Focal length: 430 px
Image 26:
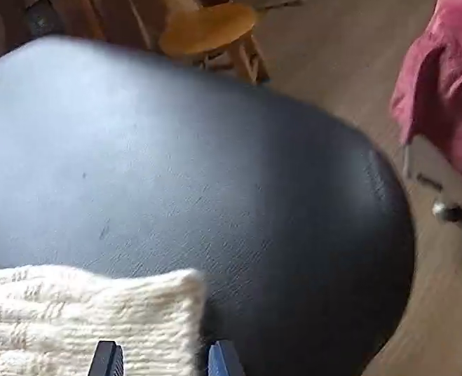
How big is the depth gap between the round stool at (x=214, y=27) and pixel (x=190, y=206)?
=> 777 millimetres.
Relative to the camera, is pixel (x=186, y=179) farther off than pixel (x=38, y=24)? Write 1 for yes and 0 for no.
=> 0
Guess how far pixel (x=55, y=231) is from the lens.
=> 253 millimetres.
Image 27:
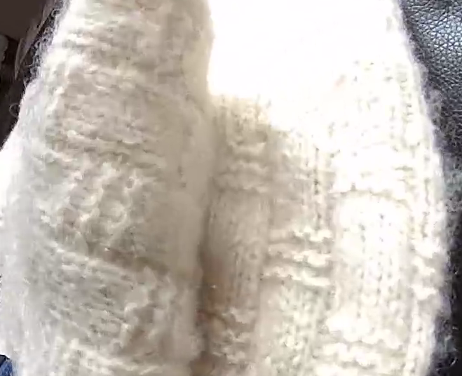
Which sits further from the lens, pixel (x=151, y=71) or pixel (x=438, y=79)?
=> Pixel (x=438, y=79).
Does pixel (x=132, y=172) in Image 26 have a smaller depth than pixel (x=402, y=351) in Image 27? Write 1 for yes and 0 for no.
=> 0
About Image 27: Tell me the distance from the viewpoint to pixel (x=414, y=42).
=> 122 millimetres.
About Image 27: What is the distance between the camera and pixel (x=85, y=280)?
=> 75 millimetres.
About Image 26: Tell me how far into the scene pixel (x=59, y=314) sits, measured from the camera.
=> 199 millimetres.
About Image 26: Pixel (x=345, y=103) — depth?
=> 1059 millimetres.
